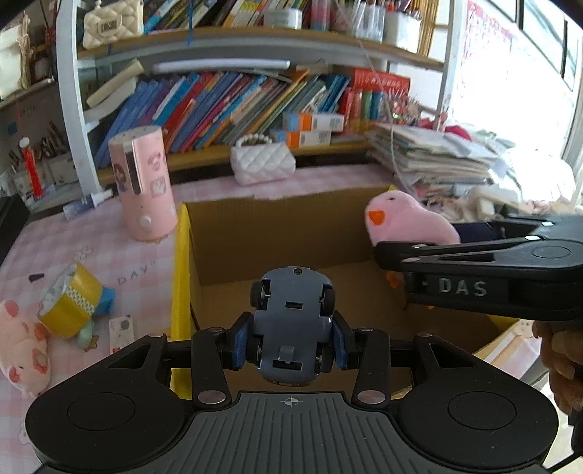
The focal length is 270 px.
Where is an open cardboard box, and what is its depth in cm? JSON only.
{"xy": [255, 233], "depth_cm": 30.2}
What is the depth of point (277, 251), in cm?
32.8
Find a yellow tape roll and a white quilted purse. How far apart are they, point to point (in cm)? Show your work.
Yellow tape roll: pixel (73, 301), depth ≈ 21.4 cm
White quilted purse: pixel (262, 162), depth ≈ 51.7 cm
Gap in the image plane ≈ 28.4 cm
Depth gap = 51.7 - 21.4 = 30.3 cm
Total distance = √(gap in the image plane² + depth gap²) = √(28.4² + 30.3²) = 41.5 cm
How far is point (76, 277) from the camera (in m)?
0.225
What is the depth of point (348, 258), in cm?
36.5
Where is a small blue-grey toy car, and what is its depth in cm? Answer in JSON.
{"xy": [292, 325], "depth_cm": 12.4}
